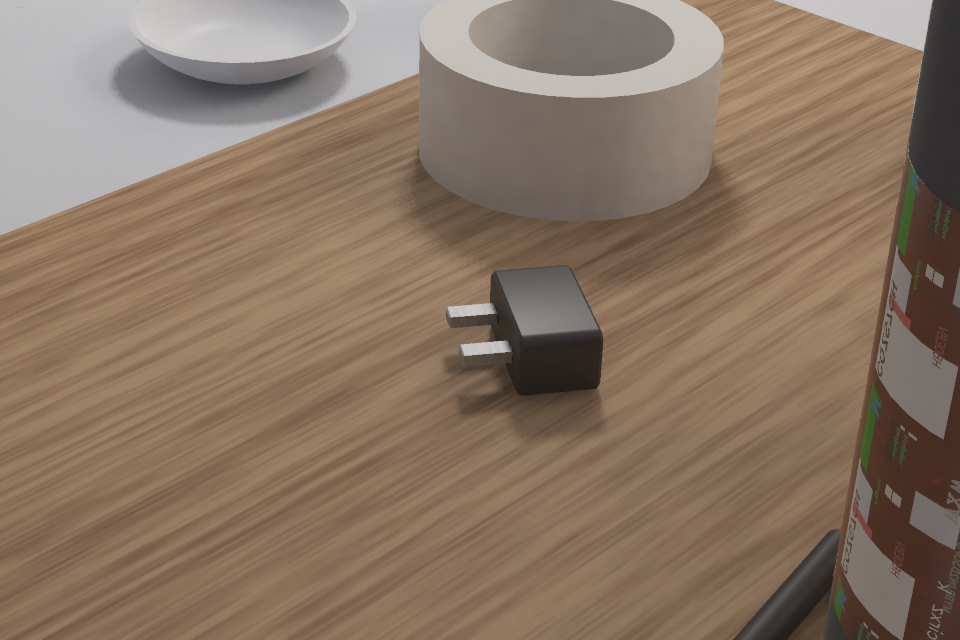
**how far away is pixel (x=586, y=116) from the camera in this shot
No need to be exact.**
about 24 inches

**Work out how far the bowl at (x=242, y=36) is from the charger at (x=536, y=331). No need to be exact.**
about 11 inches

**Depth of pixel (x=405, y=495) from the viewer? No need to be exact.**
about 19 inches

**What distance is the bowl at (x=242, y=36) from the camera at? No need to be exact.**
about 29 inches

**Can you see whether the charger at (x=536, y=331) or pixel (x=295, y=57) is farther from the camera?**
pixel (x=295, y=57)

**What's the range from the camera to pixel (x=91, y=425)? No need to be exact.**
about 20 inches

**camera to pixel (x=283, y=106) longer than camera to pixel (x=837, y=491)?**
yep

